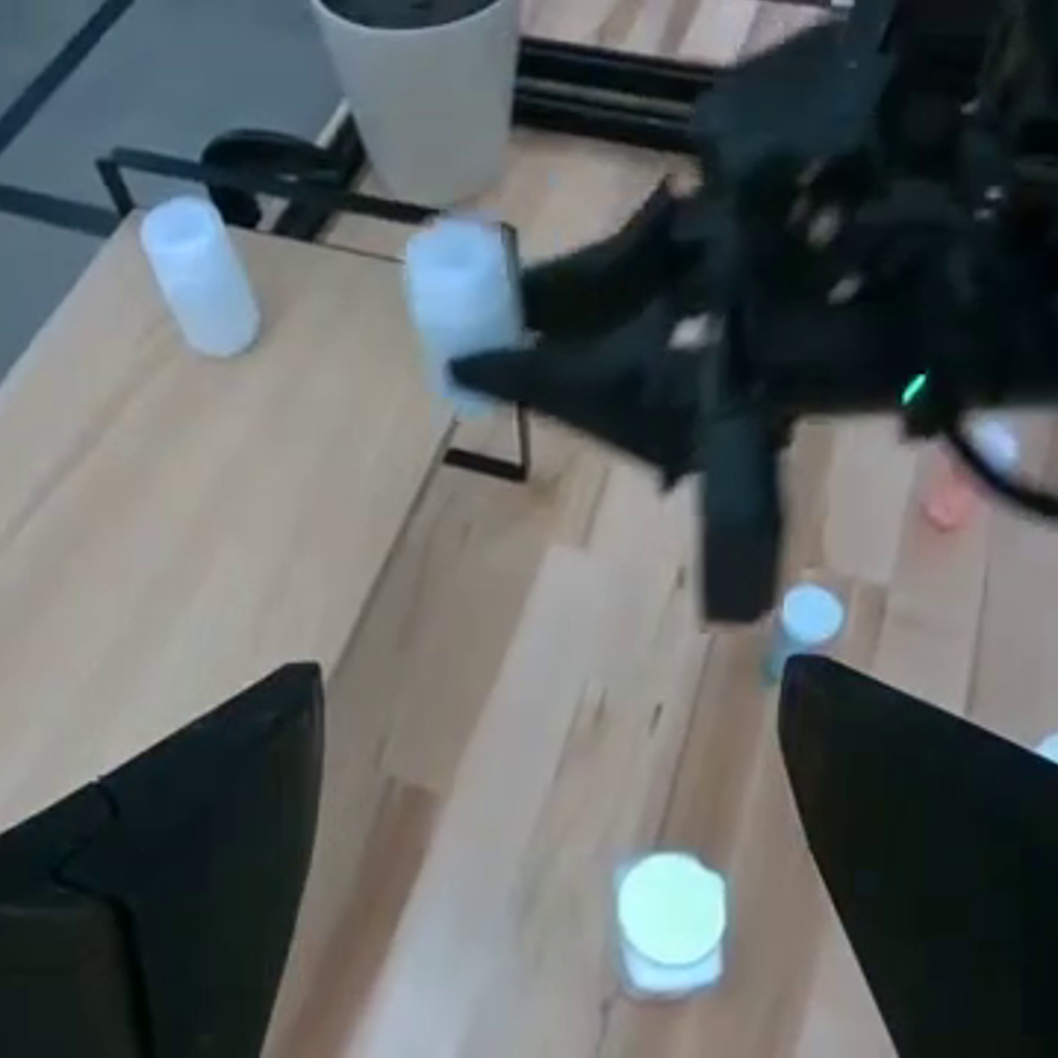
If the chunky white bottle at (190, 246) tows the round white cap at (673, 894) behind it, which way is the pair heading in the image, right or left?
left

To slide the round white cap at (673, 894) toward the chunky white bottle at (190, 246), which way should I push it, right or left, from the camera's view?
left

